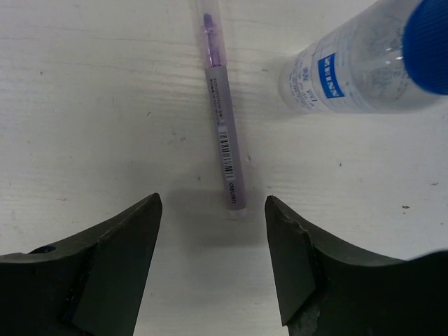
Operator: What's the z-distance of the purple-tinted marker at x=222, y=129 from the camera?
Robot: 14 cm.
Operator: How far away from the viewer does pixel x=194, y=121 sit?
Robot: 15 cm.
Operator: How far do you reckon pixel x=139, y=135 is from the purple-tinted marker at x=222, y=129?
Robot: 5 cm.
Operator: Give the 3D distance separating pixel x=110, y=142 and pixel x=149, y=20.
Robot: 7 cm.
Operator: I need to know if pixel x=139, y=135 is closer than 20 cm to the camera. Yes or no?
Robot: Yes.
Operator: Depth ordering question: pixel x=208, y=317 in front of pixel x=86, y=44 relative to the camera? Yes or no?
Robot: No.
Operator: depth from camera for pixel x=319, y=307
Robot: 7 cm.
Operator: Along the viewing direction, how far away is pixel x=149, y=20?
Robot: 14 cm.
